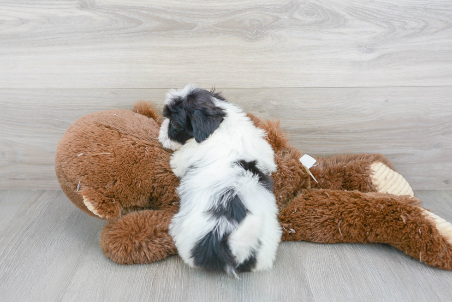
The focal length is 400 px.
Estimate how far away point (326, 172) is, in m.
0.673
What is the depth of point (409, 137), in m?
0.730
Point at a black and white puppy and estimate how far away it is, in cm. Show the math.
Position in the image: (221, 183)
Edges: (196, 86), (241, 270)
Span in the image = √((241 − 196)² + (270 − 86)²) = 189 px
True span ≈ 25.4 cm
Distance = focal length × true span / span in the image = 400 × 25.4 / 189 = 53.8 cm
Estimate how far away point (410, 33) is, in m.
0.671
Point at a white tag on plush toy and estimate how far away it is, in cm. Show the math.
Position in the image: (308, 164)
Edges: (304, 154), (317, 183)
Span in the image = √((317 − 304)² + (183 − 154)²) = 32 px
True span ≈ 5.1 cm
Distance = focal length × true span / span in the image = 400 × 5.1 / 32 = 63.7 cm
